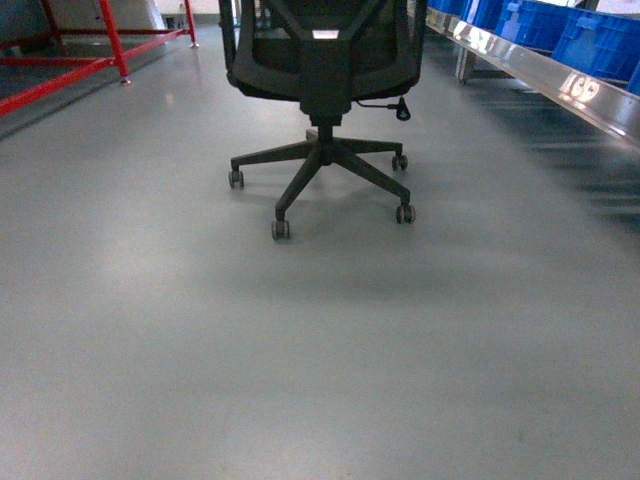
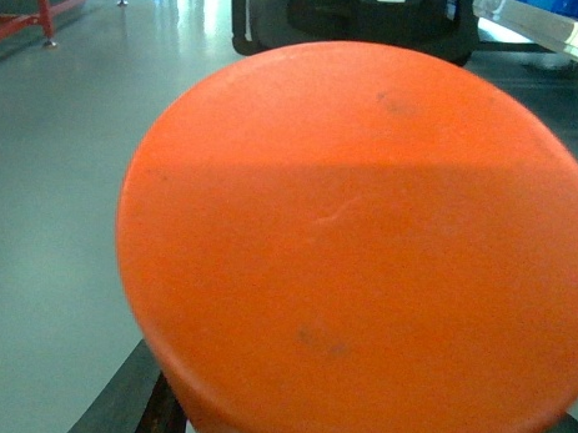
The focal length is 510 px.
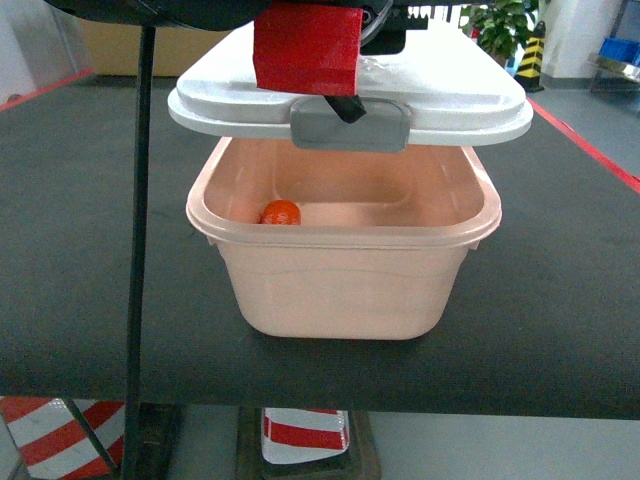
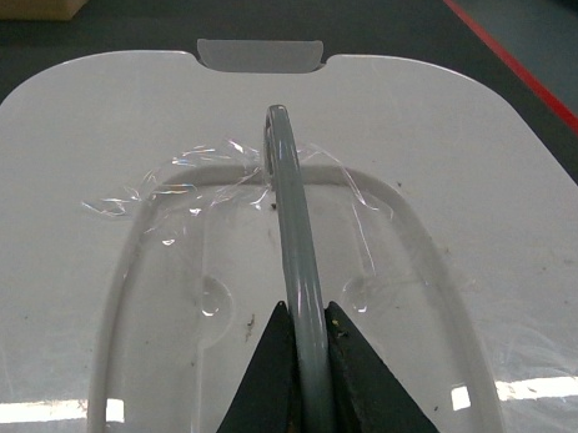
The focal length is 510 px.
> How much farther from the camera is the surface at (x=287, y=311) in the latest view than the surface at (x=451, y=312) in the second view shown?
2.8 centimetres
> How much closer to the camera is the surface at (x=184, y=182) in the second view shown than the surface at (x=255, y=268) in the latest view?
8.1 centimetres
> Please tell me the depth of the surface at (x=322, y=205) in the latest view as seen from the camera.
17.4 centimetres
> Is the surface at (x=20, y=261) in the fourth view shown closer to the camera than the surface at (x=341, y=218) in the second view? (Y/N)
N
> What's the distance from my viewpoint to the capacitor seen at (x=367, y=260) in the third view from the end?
6.9 centimetres
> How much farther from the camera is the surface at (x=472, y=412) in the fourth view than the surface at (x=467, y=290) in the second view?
5.4 centimetres
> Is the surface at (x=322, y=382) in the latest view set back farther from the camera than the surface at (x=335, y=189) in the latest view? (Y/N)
N
